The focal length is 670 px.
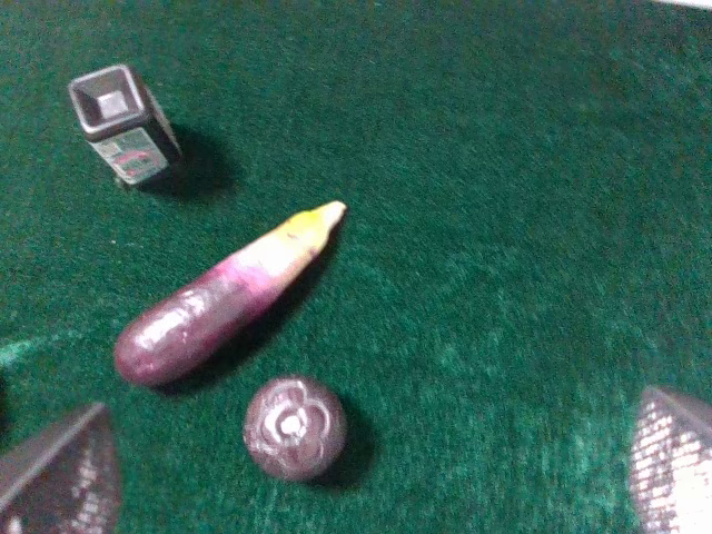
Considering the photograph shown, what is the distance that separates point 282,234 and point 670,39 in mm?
311

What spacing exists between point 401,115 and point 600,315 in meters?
0.191

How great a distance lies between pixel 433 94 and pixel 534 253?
5.26 inches

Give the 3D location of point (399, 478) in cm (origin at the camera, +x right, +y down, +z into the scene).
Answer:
(2.9, 12.8, 41.4)

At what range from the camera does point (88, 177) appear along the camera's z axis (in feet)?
1.533

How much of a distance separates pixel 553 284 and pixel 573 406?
7.9 cm

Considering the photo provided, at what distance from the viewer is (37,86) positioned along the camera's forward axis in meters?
0.486

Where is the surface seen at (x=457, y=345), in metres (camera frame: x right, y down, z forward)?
(0.067, 0.048, 0.433)

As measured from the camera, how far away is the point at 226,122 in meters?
0.475

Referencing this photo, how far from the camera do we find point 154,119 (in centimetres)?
40.0

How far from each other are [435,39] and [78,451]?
0.447m

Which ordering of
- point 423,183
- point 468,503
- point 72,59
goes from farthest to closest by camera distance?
point 72,59, point 423,183, point 468,503

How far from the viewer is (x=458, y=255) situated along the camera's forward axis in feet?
1.467

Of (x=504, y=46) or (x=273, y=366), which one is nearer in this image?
(x=273, y=366)

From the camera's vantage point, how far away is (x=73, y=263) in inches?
17.82

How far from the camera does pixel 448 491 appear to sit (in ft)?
1.351

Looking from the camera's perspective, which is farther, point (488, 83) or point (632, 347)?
point (488, 83)

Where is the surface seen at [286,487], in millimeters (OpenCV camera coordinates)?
(-41, 133, 415)

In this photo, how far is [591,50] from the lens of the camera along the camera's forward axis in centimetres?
48.1

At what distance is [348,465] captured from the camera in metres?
0.417

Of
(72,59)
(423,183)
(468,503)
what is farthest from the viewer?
(72,59)

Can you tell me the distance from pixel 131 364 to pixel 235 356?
0.065 m

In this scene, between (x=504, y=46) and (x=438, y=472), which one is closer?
(x=438, y=472)
